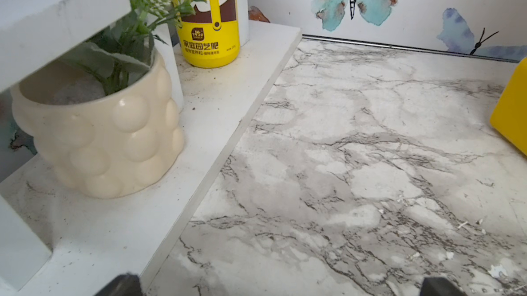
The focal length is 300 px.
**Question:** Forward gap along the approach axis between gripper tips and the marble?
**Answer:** 14 centimeters

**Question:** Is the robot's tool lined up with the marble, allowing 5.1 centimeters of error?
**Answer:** nope

